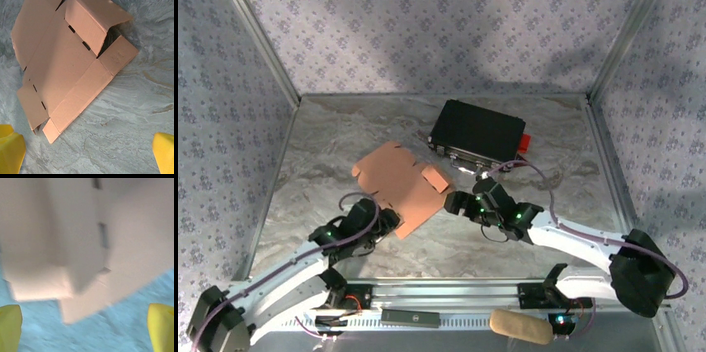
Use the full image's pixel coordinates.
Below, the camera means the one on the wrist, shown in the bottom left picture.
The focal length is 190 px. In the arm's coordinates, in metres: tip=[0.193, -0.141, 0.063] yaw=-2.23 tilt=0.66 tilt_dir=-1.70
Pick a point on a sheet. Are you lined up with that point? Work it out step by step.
Sheet: pixel (93, 208)
Where the gripper would land, going straight down: (55, 293)
Error right in the picture ≈ 0.033 m
Error up in the picture ≈ 0.054 m
Picture right, in the arm's axes = (cos(yaw), sin(yaw)) = (cos(-2.23), sin(-2.23)) = (-0.612, -0.790)
Picture up, in the arm's axes = (-sin(yaw), cos(yaw)) = (0.790, -0.612)
Move = error right × picture right + error up × picture up = 0.033 × (-0.612, -0.790) + 0.054 × (0.790, -0.612) = (0.022, -0.059) m
Target = tip + move = (0.193, -0.141) + (0.022, -0.059) = (0.215, -0.200) m
Length of the move = √(0.022² + (-0.059)²) = 0.063 m
Lined up (within 0.02 m)? 0.063 ≥ 0.02, so no
